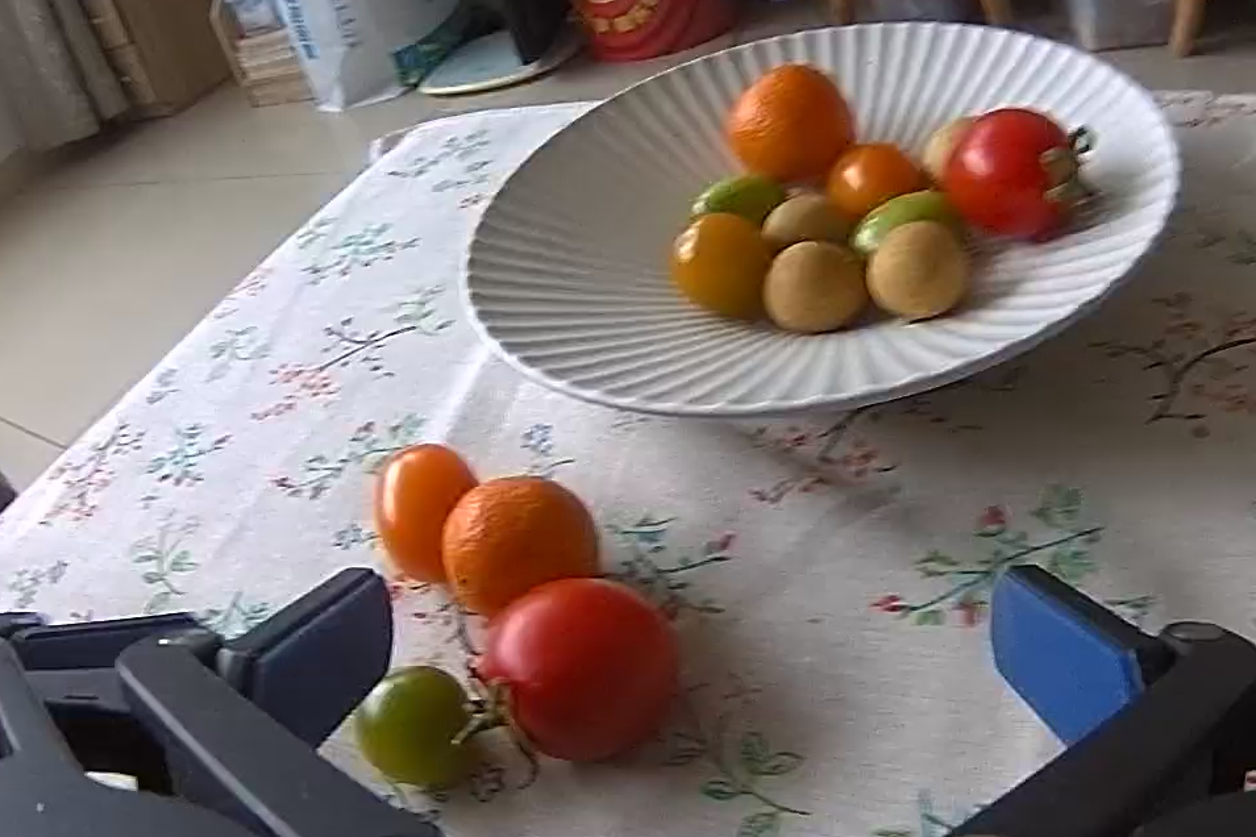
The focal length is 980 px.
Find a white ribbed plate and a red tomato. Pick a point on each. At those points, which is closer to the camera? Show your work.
White ribbed plate: pixel (570, 290), depth ≈ 28.4 cm
Red tomato: pixel (585, 658), depth ≈ 18.1 cm
Compare the depths: 18.1 < 28.4
Closer to the camera: red tomato
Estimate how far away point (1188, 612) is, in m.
0.179
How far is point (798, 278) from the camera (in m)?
0.262
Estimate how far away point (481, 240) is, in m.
0.291
